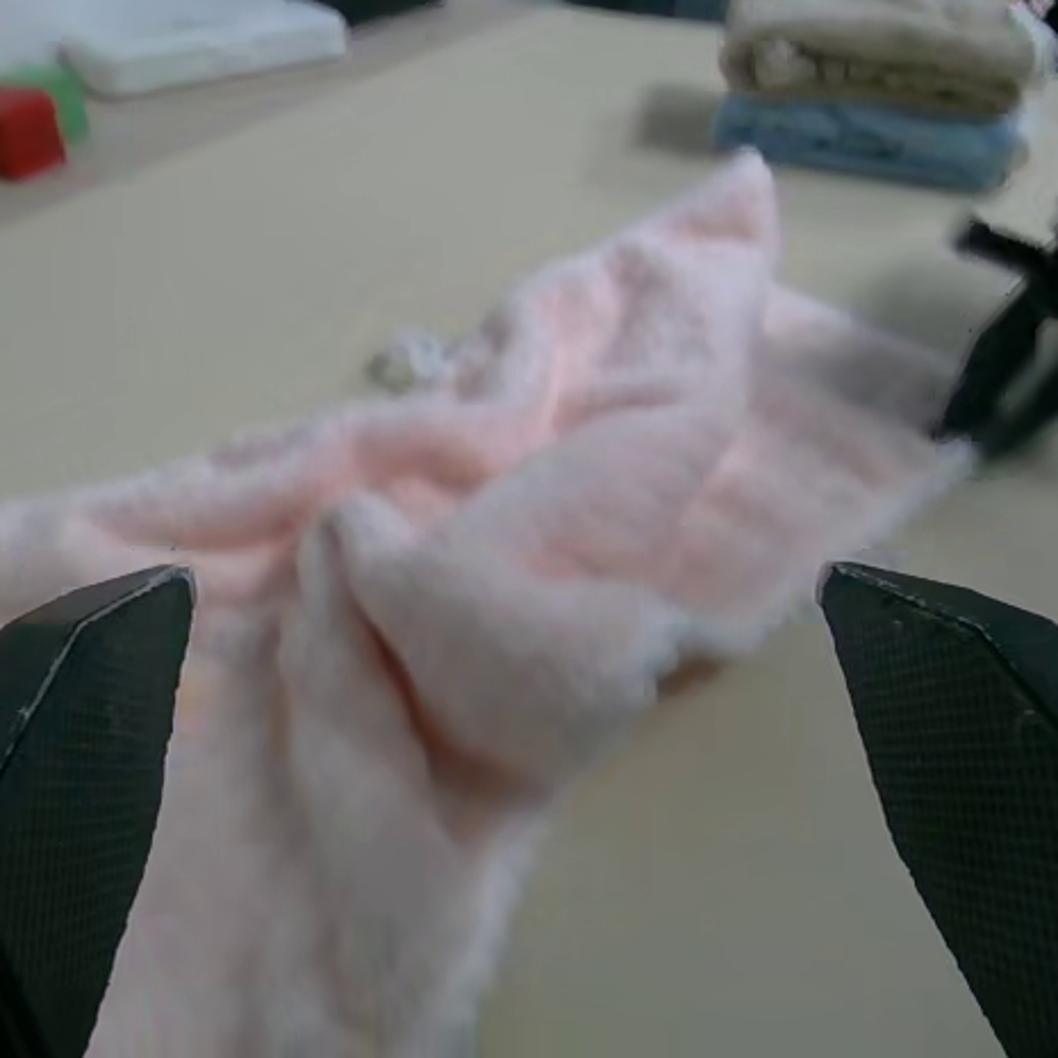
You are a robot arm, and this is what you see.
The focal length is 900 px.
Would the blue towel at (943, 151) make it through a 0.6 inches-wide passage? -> No.
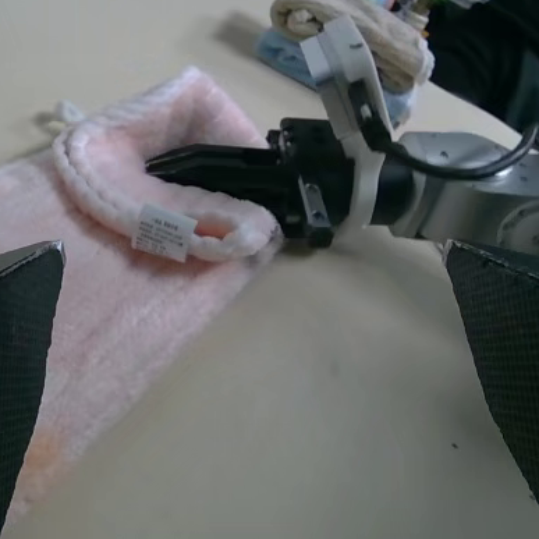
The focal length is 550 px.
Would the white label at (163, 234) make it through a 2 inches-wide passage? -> Yes.
